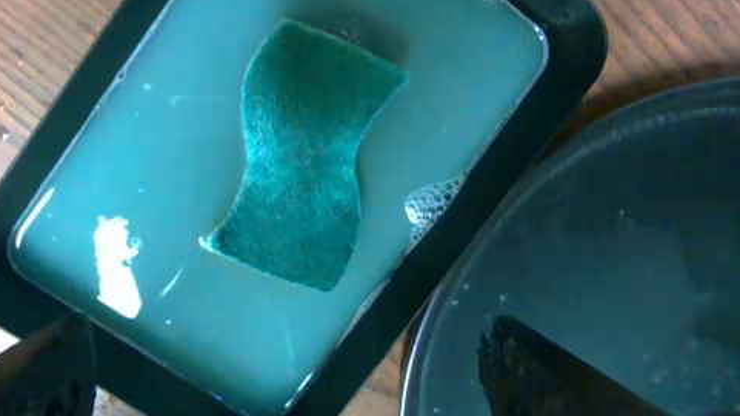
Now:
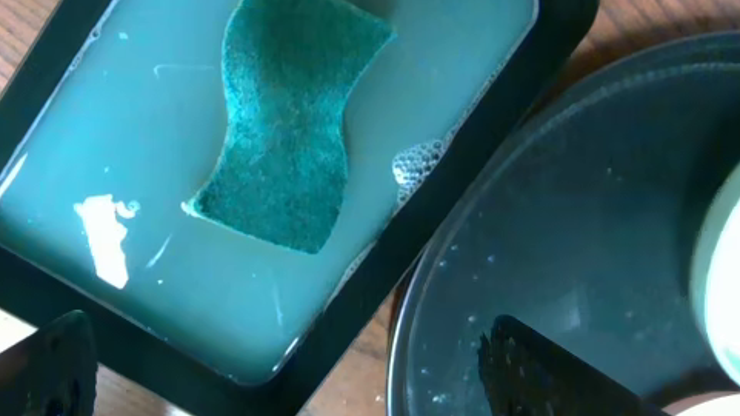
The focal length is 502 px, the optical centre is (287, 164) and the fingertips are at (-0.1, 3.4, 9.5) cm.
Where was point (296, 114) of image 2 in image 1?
[311, 155]
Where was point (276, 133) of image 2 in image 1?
[292, 173]
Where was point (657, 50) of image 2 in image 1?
[667, 94]
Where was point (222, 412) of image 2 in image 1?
out of view
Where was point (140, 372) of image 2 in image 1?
[153, 405]
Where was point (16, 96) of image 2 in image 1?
[46, 134]
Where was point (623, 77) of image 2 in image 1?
[634, 121]
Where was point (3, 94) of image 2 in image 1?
[35, 132]
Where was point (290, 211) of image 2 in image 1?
[304, 249]
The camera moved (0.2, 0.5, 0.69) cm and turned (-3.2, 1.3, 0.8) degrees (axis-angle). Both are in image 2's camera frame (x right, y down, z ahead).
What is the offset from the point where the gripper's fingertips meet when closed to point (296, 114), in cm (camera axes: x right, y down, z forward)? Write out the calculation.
Match in image 1: (311, 155)
Lens distortion: small
With the camera's turn undone = (311, 155) rotated by (3.2, -1.3, -0.8) degrees = (299, 127)
Disparity in y = 127 - 114 = 13 px
Pixels from centre = 127 - 164 = -37 px
Depth = (focal length * move down - pixels from centre * move ahead) / disparity = (502 * 0.5 - (-37) * 0.69) / 13 = (251 - (-25.53)) / 13 = 276.53 / 13 = 21.3 cm
Right of the camera = (x - centre x) * depth / focal length = (296 - 287) * 21.3 / 502 = 0.4 cm
Down from the camera = (y - centre y) * depth / focal length = (114 - 164) * 21.3 / 502 = -2.1 cm
From the fingertips = (right, down, depth) - fingertips = (0.4, -2.1, 21.3) - (-0.1, 3.4, 9.5) = (0.5, -5.5, 11.8) cm
Between the fingers? no
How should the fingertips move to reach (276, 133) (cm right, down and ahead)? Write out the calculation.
Match in image 1: (292, 173)
Lens distortion: small
With the camera's turn undone = (292, 173) rotated by (3.2, -1.3, -0.8) degrees = (281, 145)
Disparity in y = 145 - 133 = 12 px
Pixels from centre = 145 - 164 = -19 px
Depth = (focal length * move down - pixels from centre * move ahead) / disparity = (502 * 0.5 - (-19) * 0.69) / 12 = (251 - (-13.11)) / 12 = 264.11 / 12 = 22.0 cm
Right of the camera = (x - centre x) * depth / focal length = (276 - 287) * 22.0 / 502 = -0.5 cm
Down from the camera = (y - centre y) * depth / focal length = (133 - 164) * 22.0 / 502 = -1.4 cm
From the fingertips = (right, down, depth) - fingertips = (-0.5, -1.4, 22.0) - (-0.1, 3.4, 9.5) = (-0.4, -4.8, 12.5) cm
Between the fingers? no
